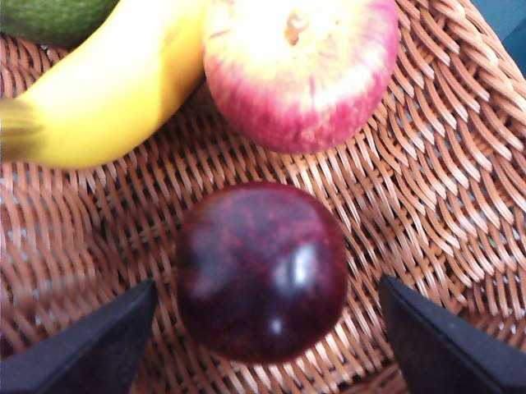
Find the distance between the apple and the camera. 11.5 cm
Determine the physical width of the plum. 5.1 cm
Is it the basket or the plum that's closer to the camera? the plum
